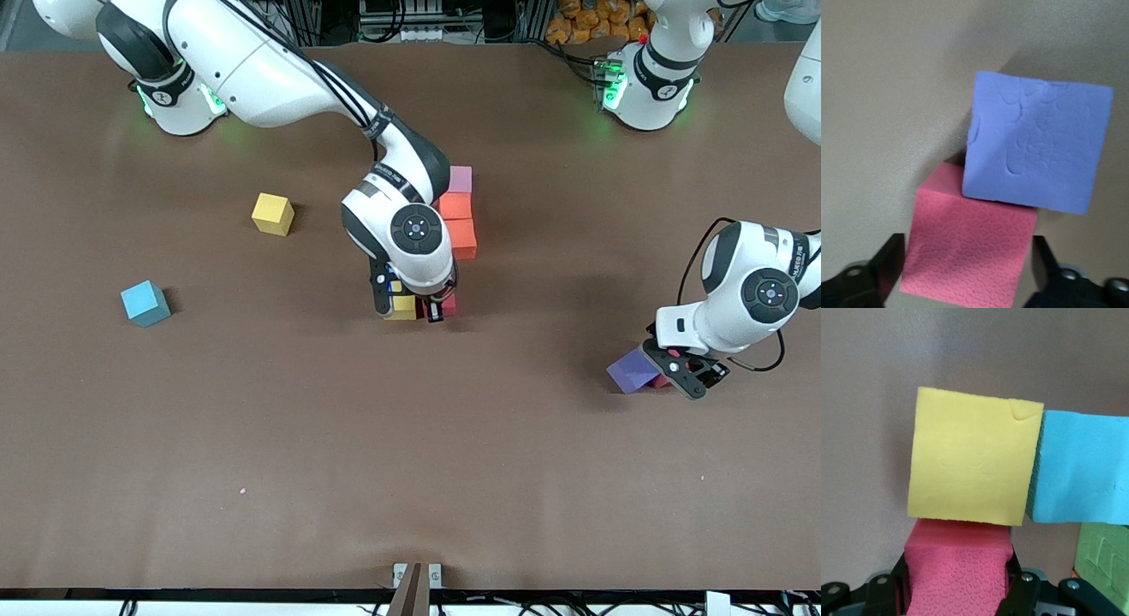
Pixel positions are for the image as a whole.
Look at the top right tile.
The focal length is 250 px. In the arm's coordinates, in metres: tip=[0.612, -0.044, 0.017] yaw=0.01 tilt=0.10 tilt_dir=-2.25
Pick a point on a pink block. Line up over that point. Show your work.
Pink block: pixel (966, 254)
Where the gripper would land: (968, 250)
Offset right in the picture ~ 0.004 m
Offset up in the picture ~ 0.019 m
Picture right, in the arm's axes = (cos(yaw), sin(yaw)) = (cos(0.01), sin(0.01)) = (1.000, 0.010)
Picture up, in the arm's axes = (-sin(yaw), cos(yaw)) = (-0.010, 1.000)
Move = offset right * picture right + offset up * picture up = 0.004 * (1.000, 0.010) + 0.019 * (-0.010, 1.000) = (0.004, 0.019) m
New position = tip + move = (0.612, -0.044) + (0.004, 0.019) = (0.616, -0.025) m
Length of the move = sqrt(0.004**2 + 0.019**2) = 0.019 m
Lined up before the move (within 0.02 m)? 0.019 < 0.02, so yes
